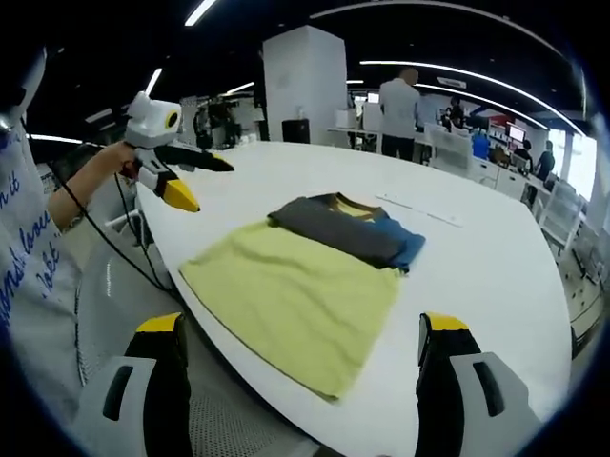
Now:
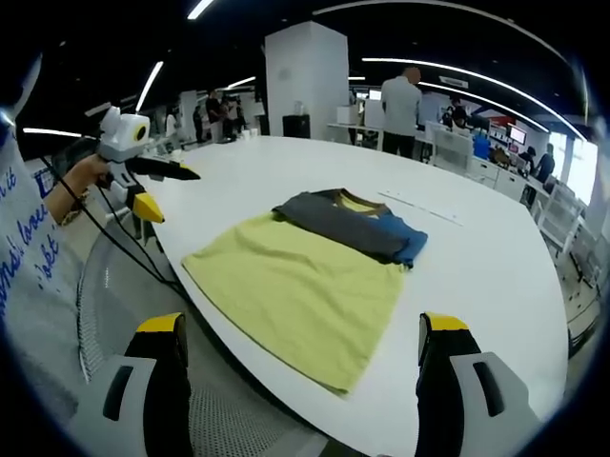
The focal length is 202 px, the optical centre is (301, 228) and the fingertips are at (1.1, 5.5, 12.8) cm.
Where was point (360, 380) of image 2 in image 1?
[352, 386]
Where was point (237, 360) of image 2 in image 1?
[230, 364]
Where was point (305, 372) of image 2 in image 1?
[296, 378]
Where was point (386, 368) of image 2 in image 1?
[379, 373]
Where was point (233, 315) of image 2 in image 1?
[227, 321]
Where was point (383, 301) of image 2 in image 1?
[378, 306]
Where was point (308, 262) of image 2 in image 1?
[302, 267]
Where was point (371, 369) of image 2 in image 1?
[364, 375]
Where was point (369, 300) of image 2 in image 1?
[363, 305]
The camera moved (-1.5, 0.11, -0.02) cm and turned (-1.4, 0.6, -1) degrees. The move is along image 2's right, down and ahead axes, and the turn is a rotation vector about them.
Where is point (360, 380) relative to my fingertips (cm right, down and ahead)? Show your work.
Same point in image 1: (352, 386)
Lens distortion: too large to triangulate
Estimated depth: about 18.1 cm
Right of the camera: about 6.9 cm
Down from the camera: about 18.0 cm
Offset = (right, down, depth) - fingertips = (6.9, 18.0, 18.1) - (1.1, 5.5, 12.8) = (5.8, 12.5, 5.3) cm
Is that point where the fingertips would close? no
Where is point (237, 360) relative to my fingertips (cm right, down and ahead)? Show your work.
Same point in image 1: (230, 364)
Lens distortion: too large to triangulate
Estimated depth: about 21.1 cm
Right of the camera: about -8.3 cm
Down from the camera: about 17.0 cm
Offset = (right, down, depth) - fingertips = (-8.3, 17.0, 21.1) - (1.1, 5.5, 12.8) = (-9.4, 11.5, 8.3) cm
Is that point where the fingertips would close? no
